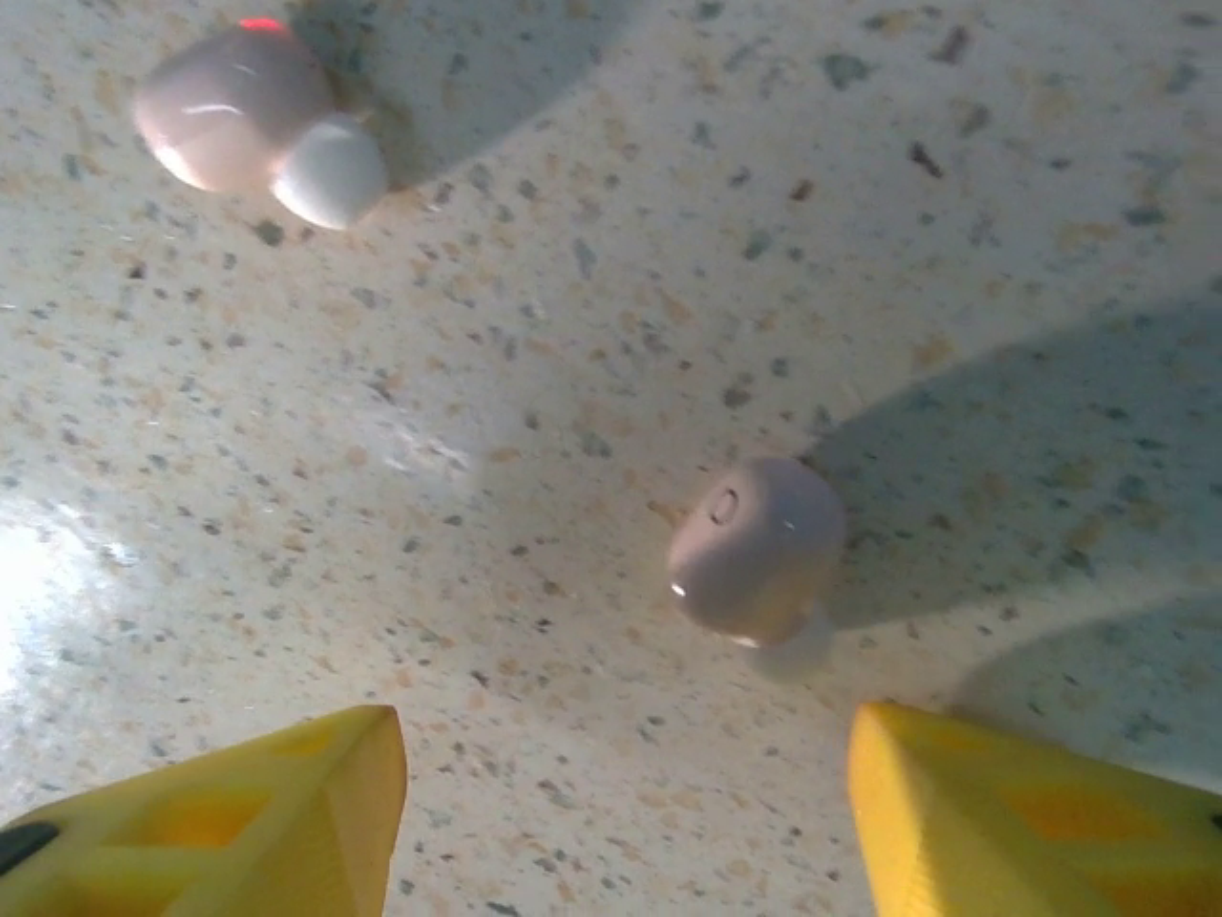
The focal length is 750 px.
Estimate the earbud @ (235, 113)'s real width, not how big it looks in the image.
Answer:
Approximately 1.9 centimetres.
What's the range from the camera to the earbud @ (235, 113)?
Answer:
Approximately 7.8 centimetres.
